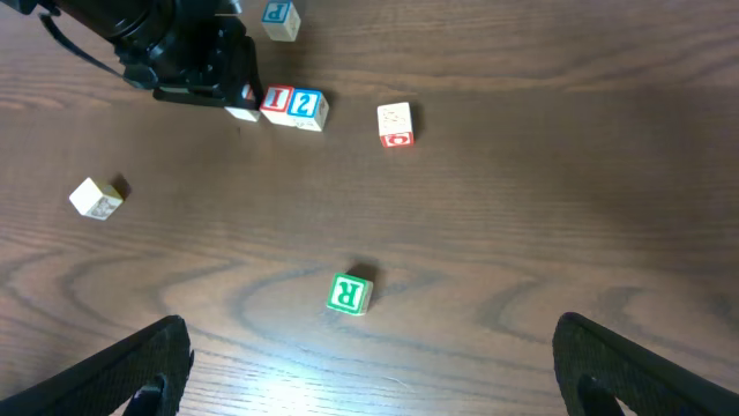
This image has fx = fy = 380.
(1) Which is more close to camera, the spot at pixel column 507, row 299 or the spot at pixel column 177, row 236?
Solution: The spot at pixel column 507, row 299.
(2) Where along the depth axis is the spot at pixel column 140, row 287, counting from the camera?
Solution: Approximately 38.7cm.
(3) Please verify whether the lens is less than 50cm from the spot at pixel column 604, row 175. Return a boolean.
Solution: True
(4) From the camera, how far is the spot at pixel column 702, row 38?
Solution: Approximately 33.9cm.
